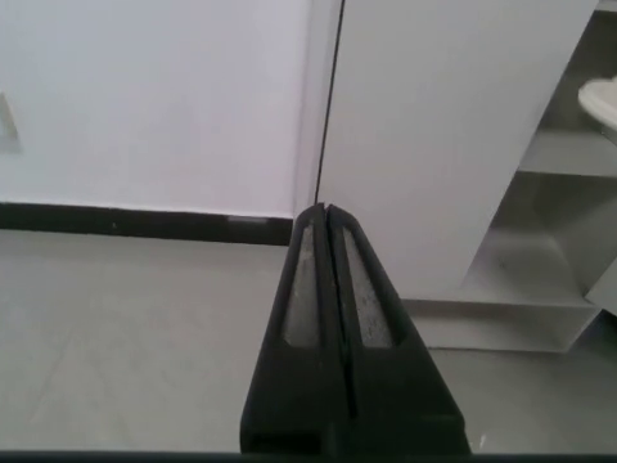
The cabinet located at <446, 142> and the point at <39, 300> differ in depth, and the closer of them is the cabinet located at <446, 142>.
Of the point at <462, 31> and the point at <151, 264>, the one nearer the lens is the point at <462, 31>.
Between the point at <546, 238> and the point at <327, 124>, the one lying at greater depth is the point at <546, 238>.
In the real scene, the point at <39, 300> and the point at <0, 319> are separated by 2 in, point to point.
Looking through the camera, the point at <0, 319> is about 22 in away.
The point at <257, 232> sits 28 in from the camera.
